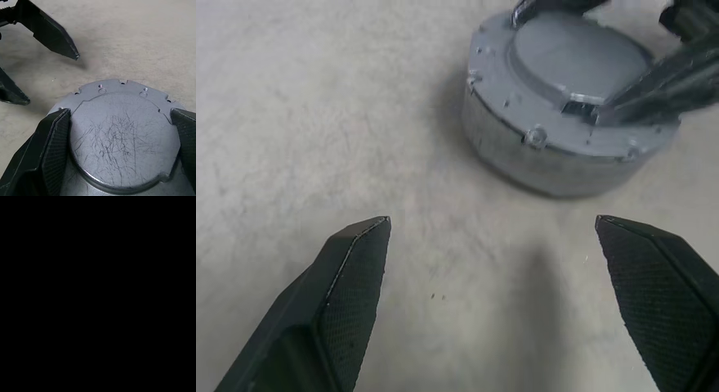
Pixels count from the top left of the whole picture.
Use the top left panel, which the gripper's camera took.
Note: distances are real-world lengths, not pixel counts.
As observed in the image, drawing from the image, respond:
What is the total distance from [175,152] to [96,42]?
0.14m

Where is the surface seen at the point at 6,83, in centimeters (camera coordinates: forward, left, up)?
(10.8, 5.6, 0.9)

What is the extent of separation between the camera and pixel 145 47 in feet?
0.61

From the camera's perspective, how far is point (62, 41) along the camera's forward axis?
15.6cm

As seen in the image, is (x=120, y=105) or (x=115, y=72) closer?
(x=120, y=105)

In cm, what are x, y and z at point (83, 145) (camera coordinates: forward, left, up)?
(8.8, 0.7, -2.4)

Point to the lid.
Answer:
(124,140)

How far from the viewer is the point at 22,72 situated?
0.15m

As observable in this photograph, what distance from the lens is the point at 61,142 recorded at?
0.08 metres

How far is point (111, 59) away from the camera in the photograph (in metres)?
0.17

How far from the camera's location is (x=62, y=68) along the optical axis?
16.1 centimetres

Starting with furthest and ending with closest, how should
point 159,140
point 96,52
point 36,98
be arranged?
point 96,52, point 36,98, point 159,140

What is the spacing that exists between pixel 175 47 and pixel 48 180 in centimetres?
18.0

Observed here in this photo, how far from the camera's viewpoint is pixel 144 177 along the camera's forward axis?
7.7 cm

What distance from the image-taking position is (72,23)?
0.702 feet

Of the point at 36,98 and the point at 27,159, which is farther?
the point at 36,98

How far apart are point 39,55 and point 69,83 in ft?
0.15

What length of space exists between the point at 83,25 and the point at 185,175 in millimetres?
190
